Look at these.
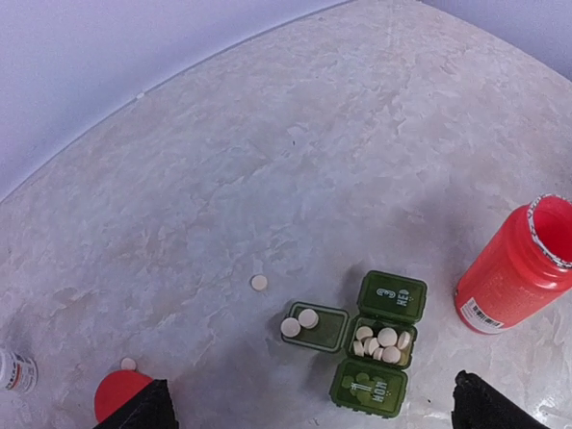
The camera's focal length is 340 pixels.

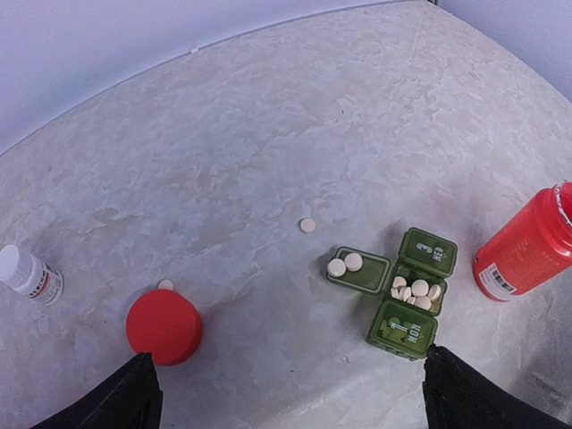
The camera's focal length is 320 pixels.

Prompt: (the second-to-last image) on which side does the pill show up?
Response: right

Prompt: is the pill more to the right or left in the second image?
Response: right

